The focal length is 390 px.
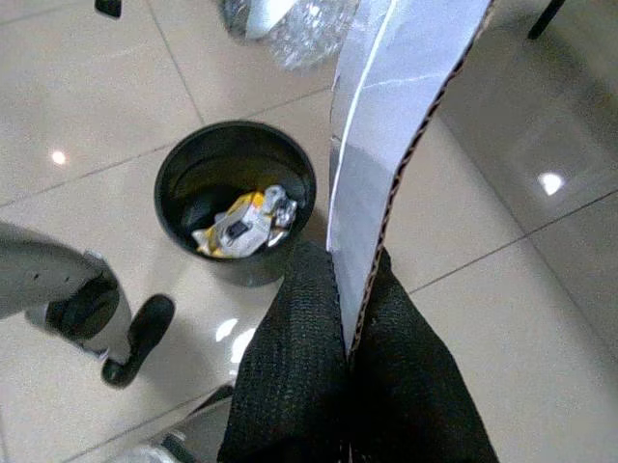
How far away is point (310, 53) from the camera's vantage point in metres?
0.27

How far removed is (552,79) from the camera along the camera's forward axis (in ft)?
3.34

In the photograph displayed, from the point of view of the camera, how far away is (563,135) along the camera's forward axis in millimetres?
958

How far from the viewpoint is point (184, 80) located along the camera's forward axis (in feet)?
3.10

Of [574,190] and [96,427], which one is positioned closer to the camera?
[96,427]

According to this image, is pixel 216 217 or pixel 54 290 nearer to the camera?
pixel 54 290

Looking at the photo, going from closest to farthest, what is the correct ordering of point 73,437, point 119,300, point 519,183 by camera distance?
point 119,300, point 73,437, point 519,183

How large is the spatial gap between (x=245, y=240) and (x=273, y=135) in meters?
0.19

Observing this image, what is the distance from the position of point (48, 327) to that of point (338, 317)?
480mm

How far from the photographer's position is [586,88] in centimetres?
101.5

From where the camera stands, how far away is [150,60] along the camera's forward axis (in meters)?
0.96

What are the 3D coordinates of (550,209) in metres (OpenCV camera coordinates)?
(0.564, -0.039, 0.888)

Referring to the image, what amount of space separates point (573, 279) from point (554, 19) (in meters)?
0.77

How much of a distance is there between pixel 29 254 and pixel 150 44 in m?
0.81

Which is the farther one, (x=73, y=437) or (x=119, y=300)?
(x=73, y=437)

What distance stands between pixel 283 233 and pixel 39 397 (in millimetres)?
508

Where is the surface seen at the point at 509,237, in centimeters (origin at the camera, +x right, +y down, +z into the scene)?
(45.0, 2.4, 85.6)

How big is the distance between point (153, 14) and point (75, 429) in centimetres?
97.1

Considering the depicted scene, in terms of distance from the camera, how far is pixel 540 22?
1059 millimetres

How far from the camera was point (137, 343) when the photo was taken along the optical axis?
690 mm

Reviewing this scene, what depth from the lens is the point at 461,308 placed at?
786 mm

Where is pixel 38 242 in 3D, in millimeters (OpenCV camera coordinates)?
(-251, 15, 367)

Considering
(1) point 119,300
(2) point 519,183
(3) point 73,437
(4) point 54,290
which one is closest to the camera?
(4) point 54,290
